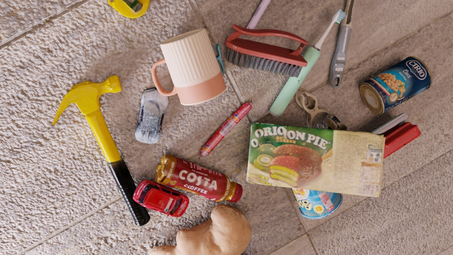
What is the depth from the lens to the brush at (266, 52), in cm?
57.0
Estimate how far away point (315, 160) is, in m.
0.578
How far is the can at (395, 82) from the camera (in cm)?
65.1
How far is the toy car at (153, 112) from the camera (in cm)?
58.5
